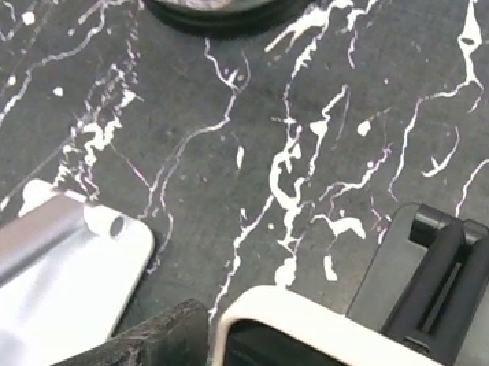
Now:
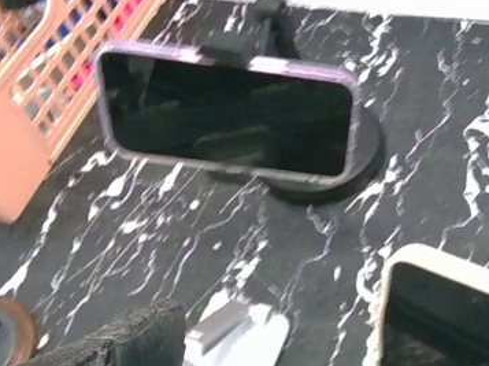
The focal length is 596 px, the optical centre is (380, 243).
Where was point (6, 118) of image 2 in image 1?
out of view
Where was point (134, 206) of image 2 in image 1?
out of view
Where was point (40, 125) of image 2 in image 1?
out of view
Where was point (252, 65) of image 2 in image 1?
out of view
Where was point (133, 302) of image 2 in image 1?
out of view
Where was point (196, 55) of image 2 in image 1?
out of view
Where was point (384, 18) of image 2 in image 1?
out of view
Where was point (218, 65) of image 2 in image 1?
out of view
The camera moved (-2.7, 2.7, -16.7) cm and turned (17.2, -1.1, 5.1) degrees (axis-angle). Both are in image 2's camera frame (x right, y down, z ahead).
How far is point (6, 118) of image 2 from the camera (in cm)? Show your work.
Same point in image 1: out of view, so can't triangulate
Depth ≈ 48.4 cm
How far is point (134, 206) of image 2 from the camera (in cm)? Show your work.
Same point in image 1: out of view, so can't triangulate
Depth ≈ 50.4 cm
